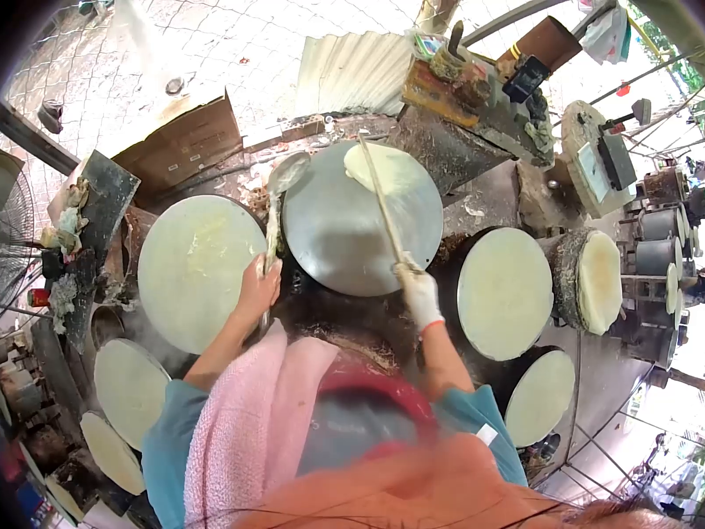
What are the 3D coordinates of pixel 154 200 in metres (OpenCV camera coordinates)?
(-1.126, -0.378, 1.206)

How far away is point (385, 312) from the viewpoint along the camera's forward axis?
55.19 inches

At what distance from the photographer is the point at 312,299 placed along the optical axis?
1.328 meters

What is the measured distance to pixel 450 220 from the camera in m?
1.452

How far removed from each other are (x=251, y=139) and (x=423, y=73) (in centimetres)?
105.6

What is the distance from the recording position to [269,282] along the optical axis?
425 millimetres

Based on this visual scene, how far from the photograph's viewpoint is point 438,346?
48.0 centimetres

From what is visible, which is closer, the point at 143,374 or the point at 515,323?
the point at 143,374

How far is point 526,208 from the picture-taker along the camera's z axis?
4.621ft

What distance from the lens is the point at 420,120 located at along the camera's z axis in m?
0.711

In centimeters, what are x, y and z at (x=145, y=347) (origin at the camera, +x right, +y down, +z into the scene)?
(-54.6, 20.3, 53.0)

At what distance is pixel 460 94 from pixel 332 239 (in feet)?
1.585

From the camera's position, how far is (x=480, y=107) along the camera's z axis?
557 millimetres

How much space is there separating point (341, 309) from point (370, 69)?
3.628 feet

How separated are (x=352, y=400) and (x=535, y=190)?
1.674 meters

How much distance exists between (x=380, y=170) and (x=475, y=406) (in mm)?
538

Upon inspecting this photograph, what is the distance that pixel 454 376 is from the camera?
0.443 meters

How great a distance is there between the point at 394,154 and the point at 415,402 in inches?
21.95

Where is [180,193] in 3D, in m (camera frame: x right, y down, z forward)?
(-0.962, -0.407, 1.259)
